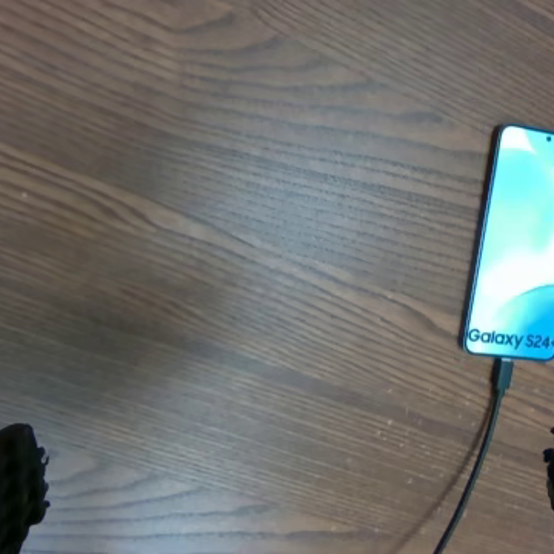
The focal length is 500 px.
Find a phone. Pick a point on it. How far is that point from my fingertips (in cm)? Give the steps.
Where the fingertips would meet: pixel (277, 455), depth ≈ 9.5 cm
Phone: pixel (543, 159), depth ≈ 33.6 cm
Ahead = object depth - fingertip depth = 33.6 - 9.5 = 24.1 cm
Right of the fingertips ≈ 17.8 cm
Down from the fingertips ≈ -11.4 cm
Total distance = √(ahead² + right² + down²) = √(24.1² + 17.8² + (-11.4)²) = 32.1 cm
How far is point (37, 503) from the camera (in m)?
0.094
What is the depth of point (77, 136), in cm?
28.6
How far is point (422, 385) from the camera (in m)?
0.347
